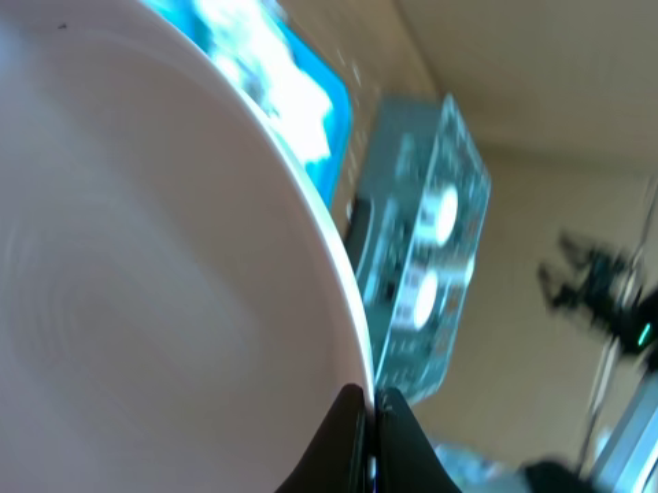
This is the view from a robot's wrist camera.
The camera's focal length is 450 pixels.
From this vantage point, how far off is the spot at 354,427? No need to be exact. About 7 centimetres
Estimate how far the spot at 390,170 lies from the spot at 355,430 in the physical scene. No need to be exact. About 60 centimetres
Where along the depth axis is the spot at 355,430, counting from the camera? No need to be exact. About 7 centimetres
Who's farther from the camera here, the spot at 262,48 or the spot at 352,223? The spot at 352,223
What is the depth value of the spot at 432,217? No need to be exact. About 75 centimetres
